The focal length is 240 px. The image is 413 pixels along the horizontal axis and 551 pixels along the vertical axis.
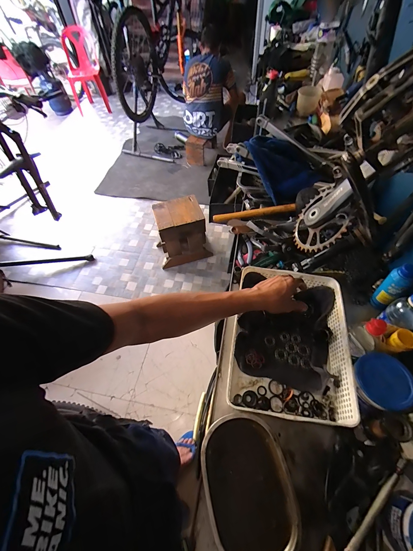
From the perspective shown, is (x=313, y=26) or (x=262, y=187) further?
(x=313, y=26)

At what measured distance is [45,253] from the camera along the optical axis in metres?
1.896

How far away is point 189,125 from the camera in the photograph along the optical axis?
227.9cm

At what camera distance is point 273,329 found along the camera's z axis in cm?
60.6

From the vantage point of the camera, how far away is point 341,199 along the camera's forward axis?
41.4 cm

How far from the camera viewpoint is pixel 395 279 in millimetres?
549

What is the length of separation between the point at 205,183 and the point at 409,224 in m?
1.791

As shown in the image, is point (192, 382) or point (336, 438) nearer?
point (336, 438)

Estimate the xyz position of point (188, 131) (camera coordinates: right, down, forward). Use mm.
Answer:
(-176, -1410, 2341)

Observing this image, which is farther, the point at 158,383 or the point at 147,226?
the point at 147,226

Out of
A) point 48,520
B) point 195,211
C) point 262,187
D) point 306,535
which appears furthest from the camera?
point 195,211

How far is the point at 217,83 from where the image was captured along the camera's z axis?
2043mm

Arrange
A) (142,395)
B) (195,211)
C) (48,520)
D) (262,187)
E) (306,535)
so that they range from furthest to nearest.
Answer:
1. (195,211)
2. (142,395)
3. (262,187)
4. (306,535)
5. (48,520)

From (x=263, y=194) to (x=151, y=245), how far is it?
4.134ft

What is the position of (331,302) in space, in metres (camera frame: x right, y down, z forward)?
(0.315, 0.068, 0.602)

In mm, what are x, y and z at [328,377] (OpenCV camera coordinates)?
(258, 216, 507)

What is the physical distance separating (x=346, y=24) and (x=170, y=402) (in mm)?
2175

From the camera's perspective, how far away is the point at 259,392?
534 millimetres

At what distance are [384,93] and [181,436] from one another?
138.9 centimetres

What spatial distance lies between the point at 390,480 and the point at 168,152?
2845mm

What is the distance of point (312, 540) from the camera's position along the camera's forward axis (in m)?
0.426

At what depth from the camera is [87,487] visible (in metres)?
0.272

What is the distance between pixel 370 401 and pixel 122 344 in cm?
47.3
